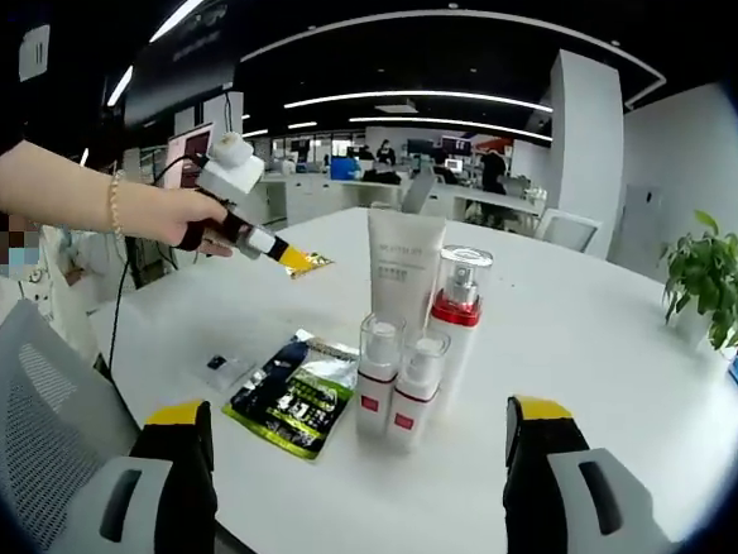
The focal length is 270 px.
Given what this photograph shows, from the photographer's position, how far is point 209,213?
0.254 metres

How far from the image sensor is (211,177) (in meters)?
0.245

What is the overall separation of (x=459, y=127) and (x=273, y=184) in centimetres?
408.3

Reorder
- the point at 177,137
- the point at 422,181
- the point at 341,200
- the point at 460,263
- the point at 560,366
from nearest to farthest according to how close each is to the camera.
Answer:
the point at 460,263
the point at 560,366
the point at 177,137
the point at 422,181
the point at 341,200

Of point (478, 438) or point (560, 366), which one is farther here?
point (560, 366)

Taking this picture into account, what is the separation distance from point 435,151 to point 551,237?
4.505 metres

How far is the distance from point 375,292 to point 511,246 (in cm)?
79.2

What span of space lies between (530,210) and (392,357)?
2572mm

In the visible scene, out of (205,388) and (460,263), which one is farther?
(205,388)

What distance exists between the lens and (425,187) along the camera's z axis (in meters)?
2.123

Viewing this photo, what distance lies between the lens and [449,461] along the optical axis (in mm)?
192

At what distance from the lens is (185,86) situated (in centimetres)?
45.5

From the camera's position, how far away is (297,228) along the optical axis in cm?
88.3

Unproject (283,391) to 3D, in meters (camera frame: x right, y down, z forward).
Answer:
(-0.090, 0.122, 0.257)

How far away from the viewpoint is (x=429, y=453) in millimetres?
201

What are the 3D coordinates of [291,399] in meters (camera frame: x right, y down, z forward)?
(-0.080, 0.126, 0.248)

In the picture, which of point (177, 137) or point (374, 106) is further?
point (374, 106)

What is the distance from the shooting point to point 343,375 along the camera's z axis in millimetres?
289

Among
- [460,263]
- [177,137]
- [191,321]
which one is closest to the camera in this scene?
[460,263]

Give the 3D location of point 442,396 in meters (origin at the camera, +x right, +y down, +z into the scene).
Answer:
(0.067, 0.106, 0.216)

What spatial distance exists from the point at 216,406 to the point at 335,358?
15.3 cm

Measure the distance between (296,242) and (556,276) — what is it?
2.454 ft

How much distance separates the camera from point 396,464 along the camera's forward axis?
0.191 metres
